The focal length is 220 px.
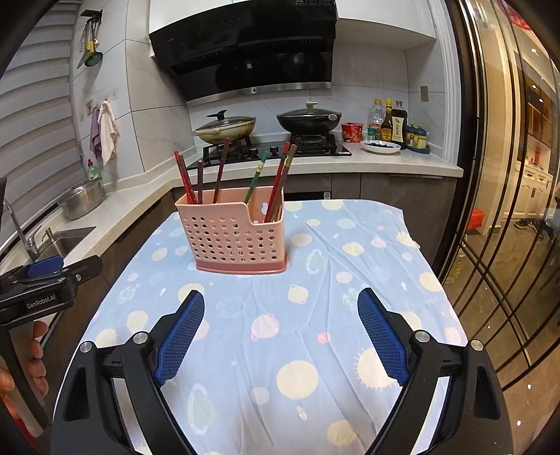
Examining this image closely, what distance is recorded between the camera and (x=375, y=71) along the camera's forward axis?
3.161 ft

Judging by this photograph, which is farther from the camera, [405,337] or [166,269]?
[166,269]

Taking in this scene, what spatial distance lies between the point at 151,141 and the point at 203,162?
0.981ft

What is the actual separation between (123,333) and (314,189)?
77.9 cm

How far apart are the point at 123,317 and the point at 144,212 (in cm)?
47.4

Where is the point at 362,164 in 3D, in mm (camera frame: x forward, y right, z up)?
(757, 308, 270)

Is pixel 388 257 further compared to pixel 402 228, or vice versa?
pixel 402 228

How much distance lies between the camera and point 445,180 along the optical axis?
2.466 feet

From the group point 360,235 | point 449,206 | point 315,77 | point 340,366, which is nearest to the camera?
point 340,366

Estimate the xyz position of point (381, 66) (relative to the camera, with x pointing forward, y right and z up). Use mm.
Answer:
(933, 623, 1051)

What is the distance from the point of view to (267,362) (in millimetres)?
250

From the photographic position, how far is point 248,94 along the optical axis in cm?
111.4

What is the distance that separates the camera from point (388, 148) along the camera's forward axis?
80.7 cm

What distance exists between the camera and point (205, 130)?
35.49 inches

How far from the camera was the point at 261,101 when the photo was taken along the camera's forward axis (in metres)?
1.139

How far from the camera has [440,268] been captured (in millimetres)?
1016

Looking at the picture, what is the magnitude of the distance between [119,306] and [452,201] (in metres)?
1.284

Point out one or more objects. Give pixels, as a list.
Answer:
- glass door (508, 210)
